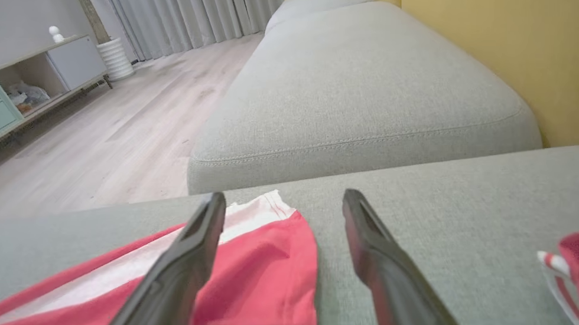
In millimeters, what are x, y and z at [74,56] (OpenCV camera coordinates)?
(-1718, -850, 2272)

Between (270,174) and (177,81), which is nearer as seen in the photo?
(270,174)

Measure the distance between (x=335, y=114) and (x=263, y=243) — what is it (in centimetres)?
30.4

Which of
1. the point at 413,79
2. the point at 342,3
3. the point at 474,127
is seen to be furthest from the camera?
the point at 342,3

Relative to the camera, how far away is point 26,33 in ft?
7.336

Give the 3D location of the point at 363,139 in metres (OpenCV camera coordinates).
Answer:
(0.105, -0.033, 0.422)

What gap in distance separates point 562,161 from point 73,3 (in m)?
3.715

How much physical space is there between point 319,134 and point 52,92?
2.660 m

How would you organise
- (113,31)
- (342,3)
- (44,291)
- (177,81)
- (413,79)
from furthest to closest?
(113,31), (177,81), (342,3), (413,79), (44,291)

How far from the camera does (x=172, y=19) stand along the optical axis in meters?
3.286

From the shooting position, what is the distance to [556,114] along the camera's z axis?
15.98 inches

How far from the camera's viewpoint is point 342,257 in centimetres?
20.5

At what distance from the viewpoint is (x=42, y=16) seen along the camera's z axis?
2.395 meters

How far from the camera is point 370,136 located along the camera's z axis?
42.1 centimetres

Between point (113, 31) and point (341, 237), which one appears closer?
point (341, 237)

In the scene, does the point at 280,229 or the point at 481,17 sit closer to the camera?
the point at 280,229

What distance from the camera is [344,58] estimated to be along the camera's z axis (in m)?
0.632

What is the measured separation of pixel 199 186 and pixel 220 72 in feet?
6.370

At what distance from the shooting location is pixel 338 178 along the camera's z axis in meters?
0.312

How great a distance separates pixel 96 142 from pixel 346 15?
147.3 centimetres

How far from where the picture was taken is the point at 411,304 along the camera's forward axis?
6.7cm

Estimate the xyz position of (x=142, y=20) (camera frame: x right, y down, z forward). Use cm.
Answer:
(-166.8, -161.8, 330.3)

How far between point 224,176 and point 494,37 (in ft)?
1.782
